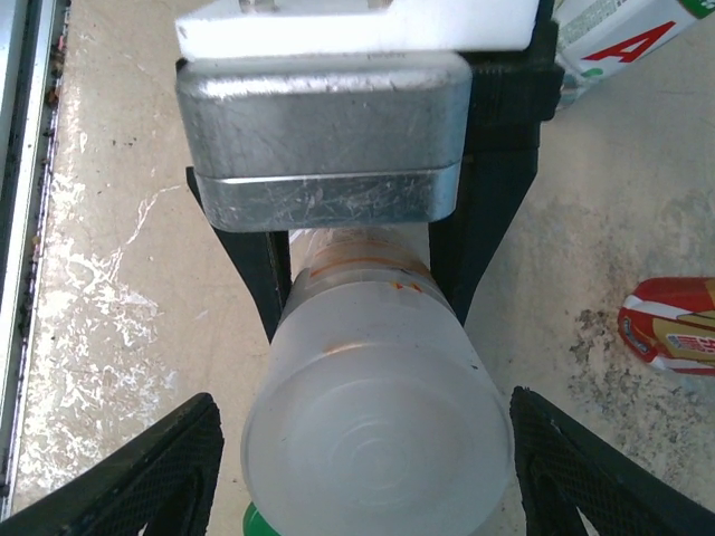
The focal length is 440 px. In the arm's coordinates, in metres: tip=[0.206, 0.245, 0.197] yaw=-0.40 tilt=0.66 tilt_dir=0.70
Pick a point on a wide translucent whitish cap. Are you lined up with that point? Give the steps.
Wide translucent whitish cap: at (374, 430)
Where the gripper would land if it went straight down: (364, 414)
Gap right in the picture ≈ -0.004 m
Gap up in the picture ≈ 0.002 m
Picture right, in the arm's axes = (cos(yaw), sin(yaw)) = (cos(-0.40), sin(-0.40)) = (0.921, -0.389)
Picture up, in the arm's axes = (-sin(yaw), cos(yaw)) = (0.389, 0.921)
Move = gap right × picture right + gap up × picture up = -0.004 × (0.921, -0.389) + 0.002 × (0.389, 0.921) = (-0.003, 0.003) m
Goal = tip + move = (0.206, 0.245) + (-0.003, 0.003) = (0.203, 0.248) m
Distance to move = √((-0.003)² + 0.003²) = 0.004 m
Lined up (within 0.02 m)? 0.004 < 0.02, so yes
